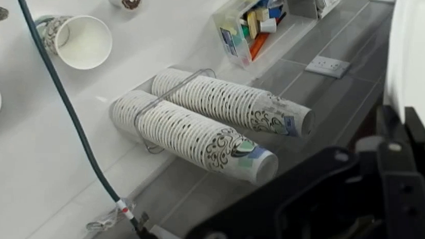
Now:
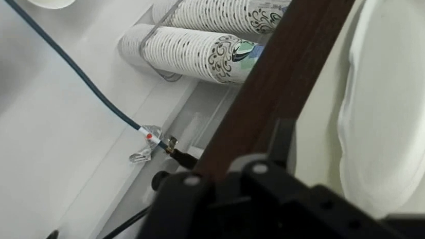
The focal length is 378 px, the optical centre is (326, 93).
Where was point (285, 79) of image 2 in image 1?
hidden
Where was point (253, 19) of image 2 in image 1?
[254, 117]
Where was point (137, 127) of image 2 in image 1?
[116, 198]
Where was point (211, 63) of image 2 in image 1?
[208, 152]
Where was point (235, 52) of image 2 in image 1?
[235, 148]
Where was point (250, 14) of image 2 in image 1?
[253, 113]
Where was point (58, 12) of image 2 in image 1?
[71, 65]
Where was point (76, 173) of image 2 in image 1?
[18, 228]
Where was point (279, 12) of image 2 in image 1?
[281, 119]
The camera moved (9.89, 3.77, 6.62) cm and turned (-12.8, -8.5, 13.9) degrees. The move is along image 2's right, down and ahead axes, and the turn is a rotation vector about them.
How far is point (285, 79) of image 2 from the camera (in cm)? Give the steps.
In image 1: hidden, so can't triangulate
Estimated depth ≈ 25.4 cm
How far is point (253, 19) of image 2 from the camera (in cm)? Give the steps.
In image 1: (254, 117)
Lens distortion: small
Without the rotation = (254, 117) rotated by (12.8, 8.5, -13.9) degrees = (308, 43)
Shift in x = 308 − 253 = 55 px
Pixels from centre = 308 − 326 = -18 px
Depth = (focal length × move right − pixels from centre × move ahead) / shift = (378 × 9.89 − (-18) × 6.62) / 55 = (3738.42 − (-119.16)) / 55 = 3857.58 / 55 = 70.1 cm
